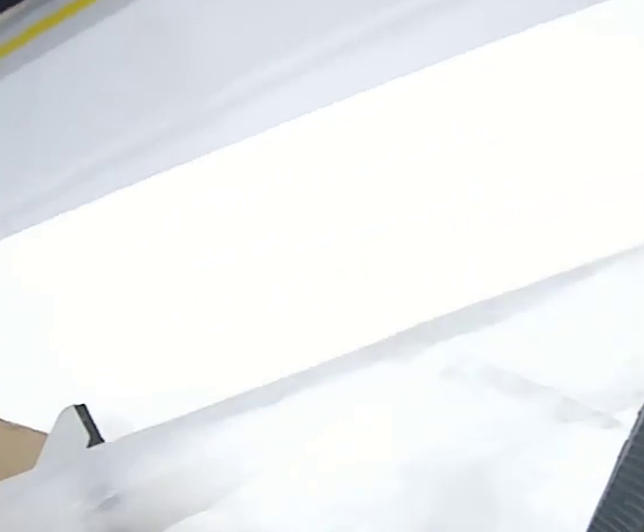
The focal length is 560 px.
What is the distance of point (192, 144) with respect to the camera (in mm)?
1458

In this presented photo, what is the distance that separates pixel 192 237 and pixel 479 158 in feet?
0.521

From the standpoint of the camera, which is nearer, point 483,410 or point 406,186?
point 483,410

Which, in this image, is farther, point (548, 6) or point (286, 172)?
point (548, 6)

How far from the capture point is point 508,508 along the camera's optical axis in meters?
0.180

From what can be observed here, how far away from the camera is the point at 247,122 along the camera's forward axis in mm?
1405

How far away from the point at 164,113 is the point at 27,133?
1.802 feet

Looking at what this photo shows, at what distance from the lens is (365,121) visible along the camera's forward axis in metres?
0.302

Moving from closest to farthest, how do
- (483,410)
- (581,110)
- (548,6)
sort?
(483,410) → (581,110) → (548,6)

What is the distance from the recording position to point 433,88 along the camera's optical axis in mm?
292

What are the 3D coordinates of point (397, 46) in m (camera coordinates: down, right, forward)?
(-0.476, 0.164, 1.308)

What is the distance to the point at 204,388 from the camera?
0.266 meters

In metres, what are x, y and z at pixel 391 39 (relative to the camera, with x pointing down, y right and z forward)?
(-0.498, 0.153, 1.329)

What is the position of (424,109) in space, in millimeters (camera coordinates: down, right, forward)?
(-75, 50, 288)

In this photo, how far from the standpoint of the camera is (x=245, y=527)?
8.77 inches

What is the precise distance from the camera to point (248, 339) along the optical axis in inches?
10.55

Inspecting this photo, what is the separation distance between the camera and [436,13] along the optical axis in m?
1.307

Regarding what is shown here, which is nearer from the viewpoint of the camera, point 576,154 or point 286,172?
point 576,154

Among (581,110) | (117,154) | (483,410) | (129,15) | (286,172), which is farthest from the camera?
(129,15)

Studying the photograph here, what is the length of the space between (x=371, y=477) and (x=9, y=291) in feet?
0.909

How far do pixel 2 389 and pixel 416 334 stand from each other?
24.6 centimetres

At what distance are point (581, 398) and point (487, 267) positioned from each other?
0.067 m

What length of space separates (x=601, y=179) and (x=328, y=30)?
52.58 inches
